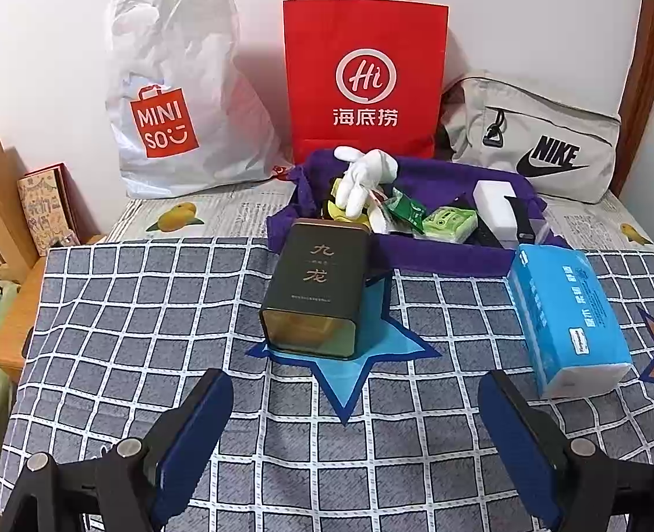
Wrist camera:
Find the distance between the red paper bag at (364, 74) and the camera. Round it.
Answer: about 46 cm
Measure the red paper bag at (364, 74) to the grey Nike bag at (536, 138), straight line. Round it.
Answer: about 29 cm
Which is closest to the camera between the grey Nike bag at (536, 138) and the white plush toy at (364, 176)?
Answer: the white plush toy
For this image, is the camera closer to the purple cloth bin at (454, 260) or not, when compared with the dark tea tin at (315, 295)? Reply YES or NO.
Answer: NO
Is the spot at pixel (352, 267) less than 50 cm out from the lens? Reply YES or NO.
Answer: YES
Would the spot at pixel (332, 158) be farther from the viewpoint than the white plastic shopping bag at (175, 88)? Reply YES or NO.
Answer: YES
